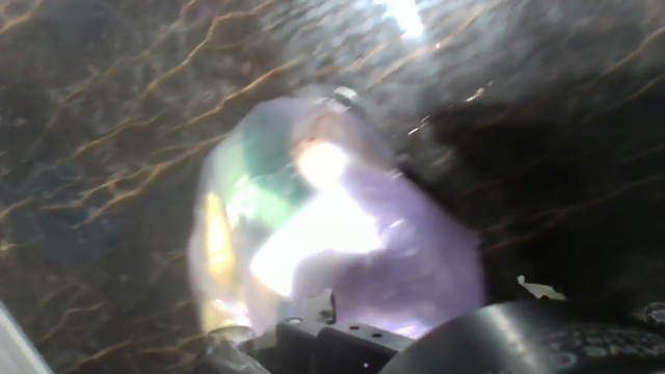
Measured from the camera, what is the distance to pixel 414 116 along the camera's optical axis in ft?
1.05

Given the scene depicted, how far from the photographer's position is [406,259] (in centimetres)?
22.8

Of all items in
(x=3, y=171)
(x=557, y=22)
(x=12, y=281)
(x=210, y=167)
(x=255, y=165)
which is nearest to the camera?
(x=255, y=165)

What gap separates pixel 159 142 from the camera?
0.36 meters

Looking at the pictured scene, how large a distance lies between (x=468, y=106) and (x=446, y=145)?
30 mm

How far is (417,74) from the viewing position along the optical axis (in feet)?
1.03

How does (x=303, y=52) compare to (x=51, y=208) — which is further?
(x=51, y=208)

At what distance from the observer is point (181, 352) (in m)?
0.41

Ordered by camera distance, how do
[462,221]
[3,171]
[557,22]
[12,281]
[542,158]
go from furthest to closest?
1. [12,281]
2. [3,171]
3. [462,221]
4. [542,158]
5. [557,22]

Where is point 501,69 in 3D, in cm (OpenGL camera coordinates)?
(10.4, 7.8, -30.4)

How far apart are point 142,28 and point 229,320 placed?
212 mm

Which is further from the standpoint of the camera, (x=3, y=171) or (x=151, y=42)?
(x=3, y=171)

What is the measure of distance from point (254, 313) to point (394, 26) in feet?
0.65

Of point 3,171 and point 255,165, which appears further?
point 3,171

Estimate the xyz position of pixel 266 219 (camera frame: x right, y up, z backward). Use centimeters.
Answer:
(-3.8, -1.5, -24.3)

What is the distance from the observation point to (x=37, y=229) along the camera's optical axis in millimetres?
399

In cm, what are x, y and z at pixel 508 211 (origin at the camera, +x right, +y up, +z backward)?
(11.9, -1.5, -33.0)

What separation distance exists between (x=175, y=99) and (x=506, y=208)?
25.0 cm

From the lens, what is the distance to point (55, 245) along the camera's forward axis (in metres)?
0.40

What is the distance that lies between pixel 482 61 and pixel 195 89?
19.9 cm

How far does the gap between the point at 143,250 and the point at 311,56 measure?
21.2 centimetres

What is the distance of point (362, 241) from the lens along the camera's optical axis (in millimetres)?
228

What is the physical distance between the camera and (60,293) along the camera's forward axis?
1.366ft
